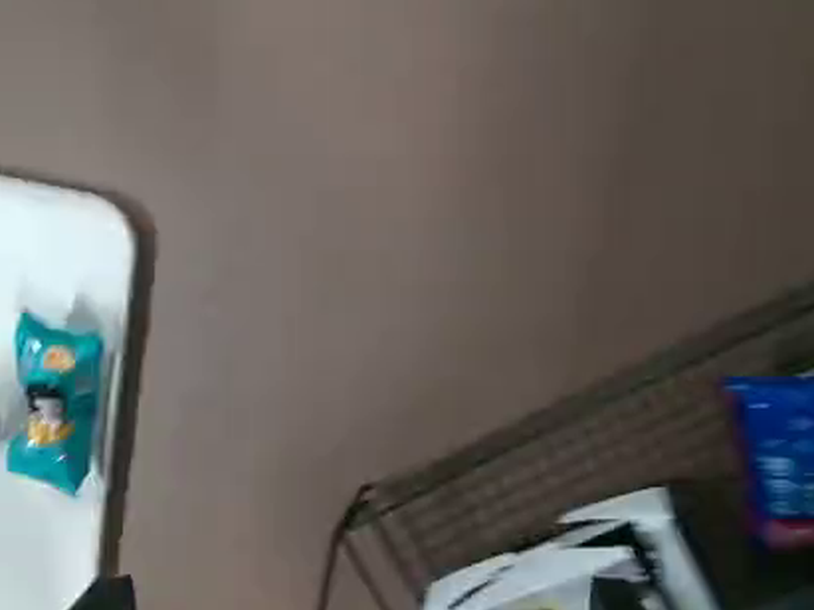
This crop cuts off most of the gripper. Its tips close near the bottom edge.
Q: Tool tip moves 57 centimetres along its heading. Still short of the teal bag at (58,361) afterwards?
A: No
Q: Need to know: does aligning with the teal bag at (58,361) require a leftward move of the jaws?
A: Yes
